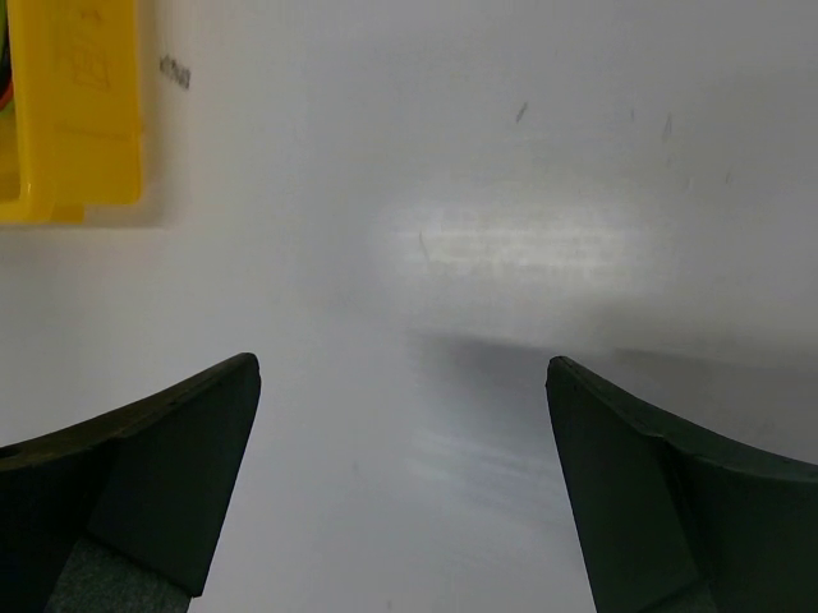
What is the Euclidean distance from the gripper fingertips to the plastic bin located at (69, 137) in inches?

approx. 9.0 inches

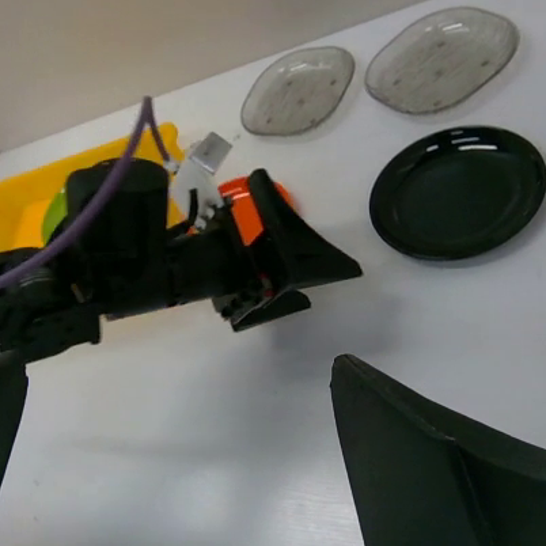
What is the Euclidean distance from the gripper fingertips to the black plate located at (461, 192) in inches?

approx. 17.7 inches

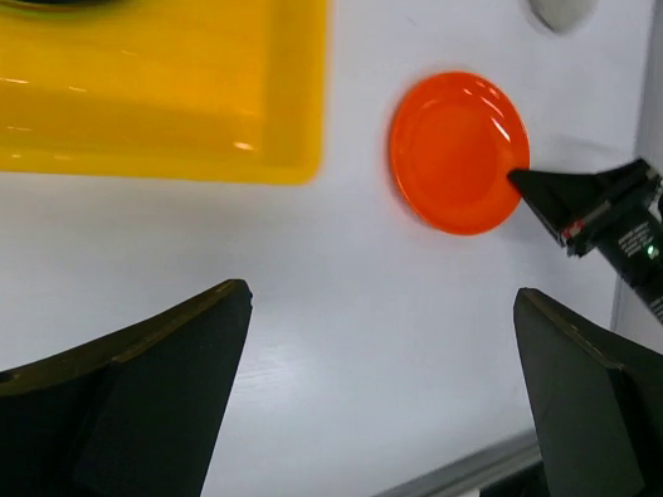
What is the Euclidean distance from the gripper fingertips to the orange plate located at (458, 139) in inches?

approx. 13.9 inches

